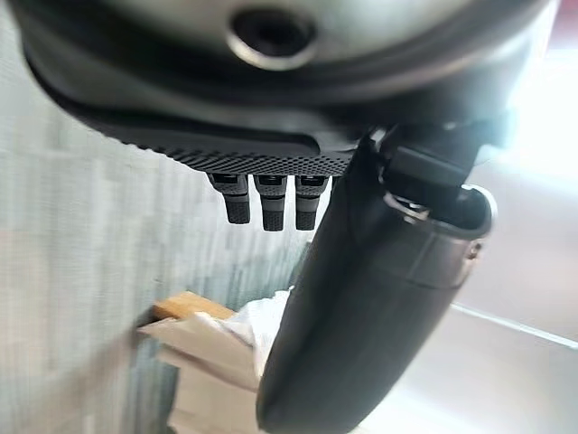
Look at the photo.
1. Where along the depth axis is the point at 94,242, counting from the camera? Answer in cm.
Approximately 74.5 centimeters
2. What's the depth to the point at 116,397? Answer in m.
Approximately 0.979 meters
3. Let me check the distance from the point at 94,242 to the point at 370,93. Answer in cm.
Approximately 90.4 centimeters
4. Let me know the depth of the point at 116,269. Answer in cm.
Approximately 82.9 centimeters
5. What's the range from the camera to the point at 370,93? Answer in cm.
Approximately 5.4 centimeters
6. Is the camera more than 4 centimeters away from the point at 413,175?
Yes
